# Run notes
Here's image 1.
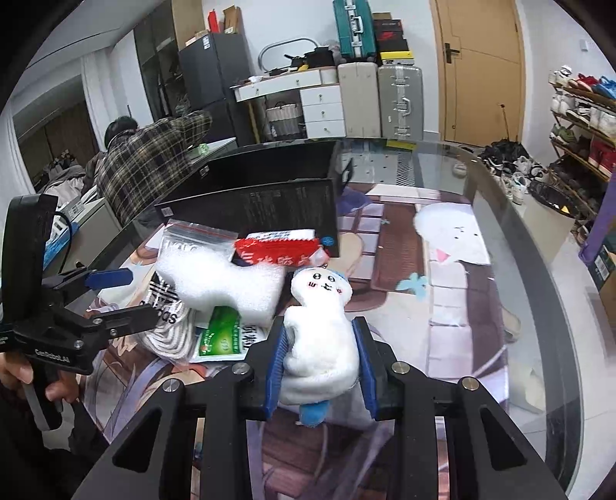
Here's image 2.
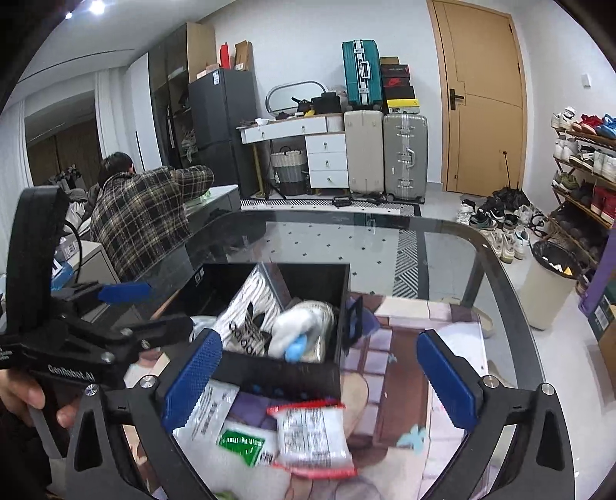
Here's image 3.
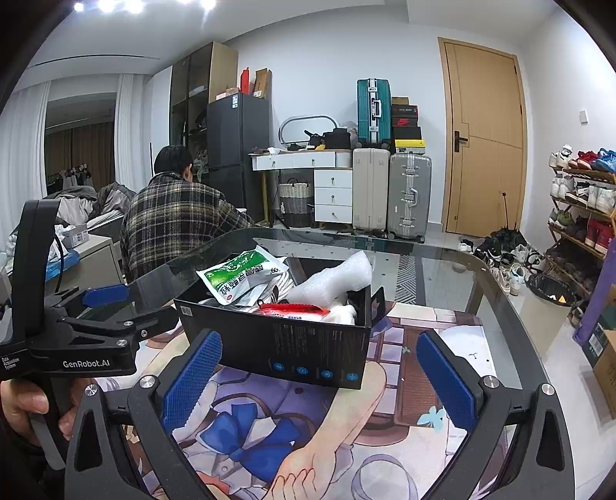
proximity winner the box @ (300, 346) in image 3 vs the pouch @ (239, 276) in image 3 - The box.
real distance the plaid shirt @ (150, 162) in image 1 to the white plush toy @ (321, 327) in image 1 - 91.0 cm.
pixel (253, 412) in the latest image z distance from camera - 16.5 cm.
